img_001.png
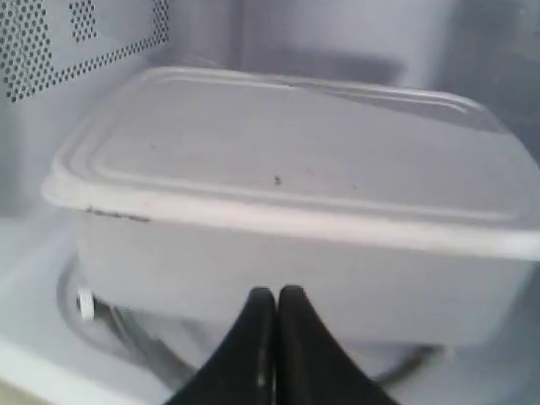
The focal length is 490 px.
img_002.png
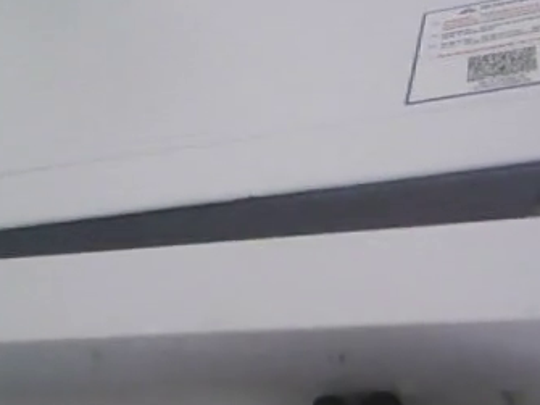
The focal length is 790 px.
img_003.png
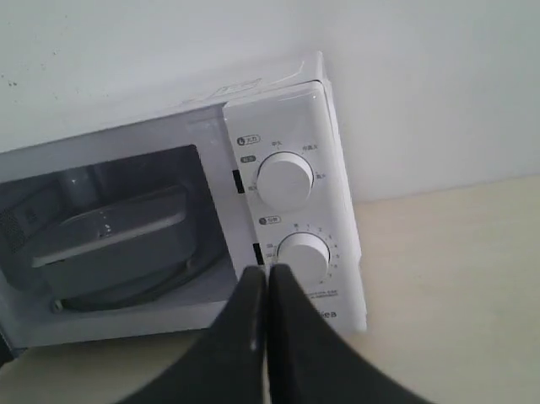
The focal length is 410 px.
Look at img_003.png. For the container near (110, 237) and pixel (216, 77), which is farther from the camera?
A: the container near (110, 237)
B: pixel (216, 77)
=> B
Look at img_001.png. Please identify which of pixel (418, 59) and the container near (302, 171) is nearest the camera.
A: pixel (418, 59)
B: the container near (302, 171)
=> B
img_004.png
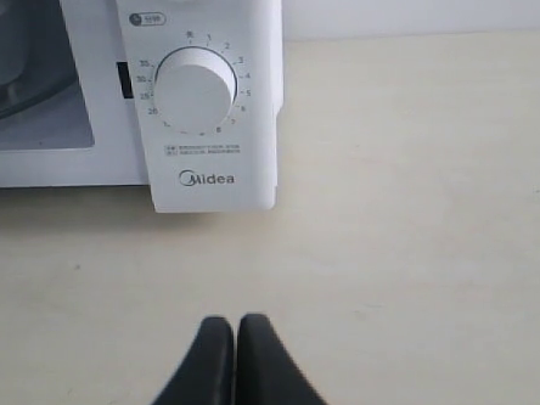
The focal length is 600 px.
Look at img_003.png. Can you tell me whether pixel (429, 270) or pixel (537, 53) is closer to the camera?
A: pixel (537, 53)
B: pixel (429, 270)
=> B
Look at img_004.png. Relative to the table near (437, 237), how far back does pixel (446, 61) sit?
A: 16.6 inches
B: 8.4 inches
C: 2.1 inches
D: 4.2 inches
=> B
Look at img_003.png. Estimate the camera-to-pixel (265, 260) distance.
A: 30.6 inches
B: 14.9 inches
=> B
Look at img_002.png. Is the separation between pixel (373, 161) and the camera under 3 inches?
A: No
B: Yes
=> A
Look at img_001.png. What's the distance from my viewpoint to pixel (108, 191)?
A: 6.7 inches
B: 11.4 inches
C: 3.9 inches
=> A
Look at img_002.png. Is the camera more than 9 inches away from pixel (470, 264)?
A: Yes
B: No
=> B
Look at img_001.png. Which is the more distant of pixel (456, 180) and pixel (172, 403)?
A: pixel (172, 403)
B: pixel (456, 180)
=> B
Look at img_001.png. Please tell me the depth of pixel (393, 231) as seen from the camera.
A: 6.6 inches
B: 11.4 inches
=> A
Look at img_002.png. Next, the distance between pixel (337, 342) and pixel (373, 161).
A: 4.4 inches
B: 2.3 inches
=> B
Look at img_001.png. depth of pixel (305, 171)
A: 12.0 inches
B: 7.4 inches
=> B
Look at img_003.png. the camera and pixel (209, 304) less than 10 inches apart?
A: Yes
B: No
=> B
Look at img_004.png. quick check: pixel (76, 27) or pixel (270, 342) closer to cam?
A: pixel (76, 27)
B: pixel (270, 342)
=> B
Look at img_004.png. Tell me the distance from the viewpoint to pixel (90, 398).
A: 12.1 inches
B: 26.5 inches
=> A
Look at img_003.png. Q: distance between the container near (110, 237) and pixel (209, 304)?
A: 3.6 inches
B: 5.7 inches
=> B
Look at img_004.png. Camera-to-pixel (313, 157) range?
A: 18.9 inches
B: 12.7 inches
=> A
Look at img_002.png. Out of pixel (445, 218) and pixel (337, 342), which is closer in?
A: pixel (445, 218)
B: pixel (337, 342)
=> B
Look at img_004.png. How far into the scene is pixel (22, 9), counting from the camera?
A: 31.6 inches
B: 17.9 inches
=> B
